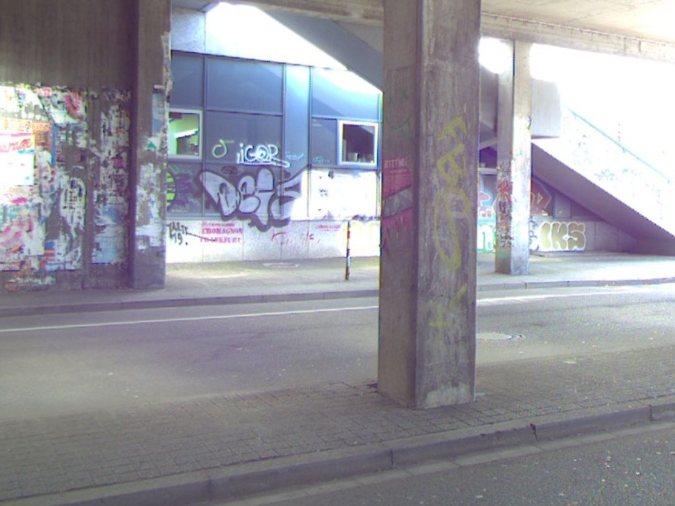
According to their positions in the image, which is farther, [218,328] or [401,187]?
[218,328]

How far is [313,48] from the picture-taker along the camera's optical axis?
688 inches

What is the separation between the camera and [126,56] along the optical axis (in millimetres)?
12480

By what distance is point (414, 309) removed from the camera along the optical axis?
5269mm

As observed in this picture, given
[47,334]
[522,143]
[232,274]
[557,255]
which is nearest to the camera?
[47,334]

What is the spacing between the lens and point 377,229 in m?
5.58

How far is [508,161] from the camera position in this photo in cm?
1555

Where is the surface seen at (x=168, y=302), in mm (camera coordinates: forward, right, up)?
(11363, -2259, -626)

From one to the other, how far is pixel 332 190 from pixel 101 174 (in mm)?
6474

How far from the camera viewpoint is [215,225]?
16941 mm

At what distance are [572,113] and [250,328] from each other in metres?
12.1

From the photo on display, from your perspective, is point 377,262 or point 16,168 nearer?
point 377,262

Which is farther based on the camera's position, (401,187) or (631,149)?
(631,149)

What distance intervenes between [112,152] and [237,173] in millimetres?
4656

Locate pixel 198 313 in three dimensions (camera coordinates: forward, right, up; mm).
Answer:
(10270, -1672, -698)

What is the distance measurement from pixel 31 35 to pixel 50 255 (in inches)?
120

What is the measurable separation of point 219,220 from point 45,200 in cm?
512

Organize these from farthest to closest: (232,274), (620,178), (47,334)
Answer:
1. (620,178)
2. (232,274)
3. (47,334)

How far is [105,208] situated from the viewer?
41.2ft

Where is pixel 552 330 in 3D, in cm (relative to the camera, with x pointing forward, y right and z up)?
(877, 236, -81)

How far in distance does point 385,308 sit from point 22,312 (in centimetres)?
650

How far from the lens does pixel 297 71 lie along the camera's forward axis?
57.2 feet

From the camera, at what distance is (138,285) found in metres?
12.4
